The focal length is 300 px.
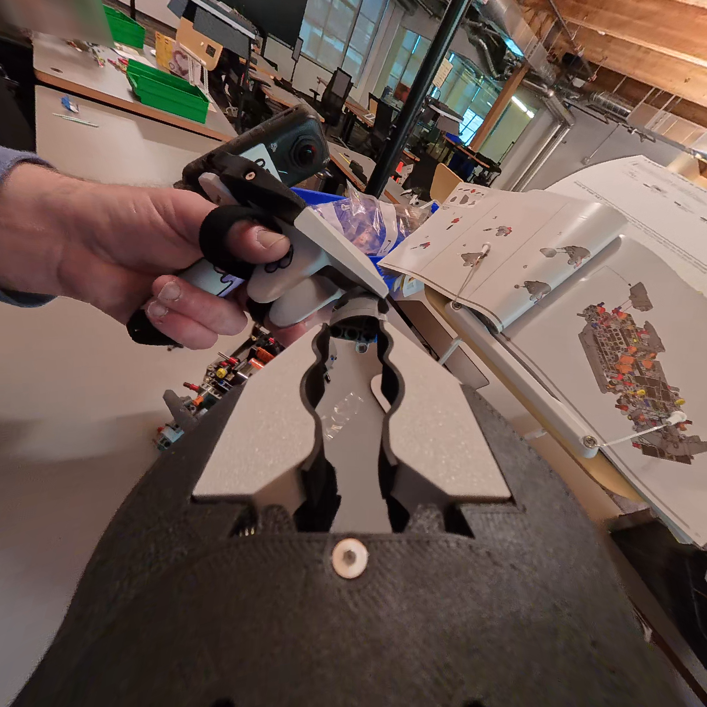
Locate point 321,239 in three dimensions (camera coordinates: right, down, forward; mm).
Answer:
(-17, -61, 159)

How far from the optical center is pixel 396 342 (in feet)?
0.377

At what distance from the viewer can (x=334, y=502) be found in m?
0.317

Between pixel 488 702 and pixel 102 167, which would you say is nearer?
pixel 488 702

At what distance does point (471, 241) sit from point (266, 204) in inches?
12.13

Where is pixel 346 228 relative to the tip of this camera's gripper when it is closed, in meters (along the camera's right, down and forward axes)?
(-0.012, -0.203, 0.363)

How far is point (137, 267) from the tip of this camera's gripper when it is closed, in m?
0.141

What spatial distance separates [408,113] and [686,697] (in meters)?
1.285

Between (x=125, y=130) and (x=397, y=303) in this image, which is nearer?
(x=397, y=303)

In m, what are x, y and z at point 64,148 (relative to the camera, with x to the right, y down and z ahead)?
(-0.813, -0.575, 0.833)

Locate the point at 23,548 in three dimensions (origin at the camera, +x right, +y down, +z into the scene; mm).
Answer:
(-228, 135, 205)

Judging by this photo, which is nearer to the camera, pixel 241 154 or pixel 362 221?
pixel 241 154

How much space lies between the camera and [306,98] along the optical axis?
457.7 cm

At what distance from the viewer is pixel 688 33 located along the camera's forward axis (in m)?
3.614

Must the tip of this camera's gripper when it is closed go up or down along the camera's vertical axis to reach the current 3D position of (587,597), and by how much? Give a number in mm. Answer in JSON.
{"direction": "down", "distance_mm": 55}

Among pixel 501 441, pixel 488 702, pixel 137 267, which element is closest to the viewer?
pixel 488 702

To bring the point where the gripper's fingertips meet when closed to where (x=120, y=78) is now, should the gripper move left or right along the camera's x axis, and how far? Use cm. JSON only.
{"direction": "left", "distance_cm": 109.7}

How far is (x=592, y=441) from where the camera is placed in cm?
28.3

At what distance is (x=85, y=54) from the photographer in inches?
54.94

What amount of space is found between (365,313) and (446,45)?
108.8cm

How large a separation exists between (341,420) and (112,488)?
237 mm

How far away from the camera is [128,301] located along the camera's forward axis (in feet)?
0.612

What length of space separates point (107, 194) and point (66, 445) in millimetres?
215

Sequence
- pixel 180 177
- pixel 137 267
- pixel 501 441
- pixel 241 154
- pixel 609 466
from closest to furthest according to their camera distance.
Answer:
pixel 501 441
pixel 137 267
pixel 241 154
pixel 609 466
pixel 180 177

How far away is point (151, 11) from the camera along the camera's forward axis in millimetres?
3943

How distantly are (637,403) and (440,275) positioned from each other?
9.52 inches

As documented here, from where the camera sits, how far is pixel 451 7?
761 mm
